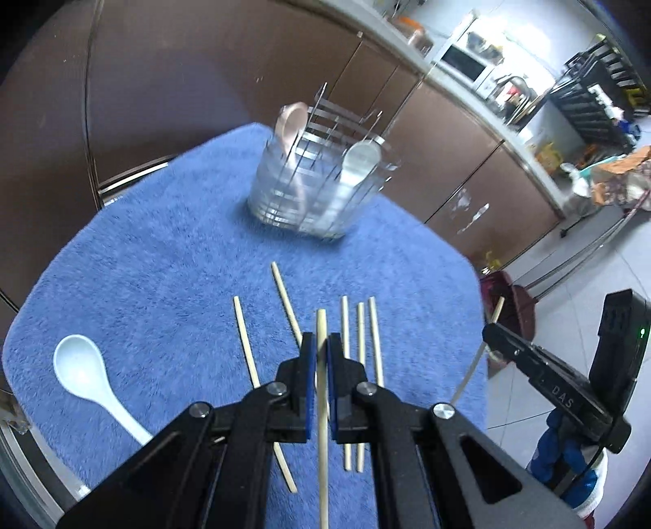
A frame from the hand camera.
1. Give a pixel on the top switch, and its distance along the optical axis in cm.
I can't see the top switch here.
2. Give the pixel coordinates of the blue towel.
column 163, row 285
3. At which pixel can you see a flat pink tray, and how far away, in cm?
The camera can't see the flat pink tray from here.
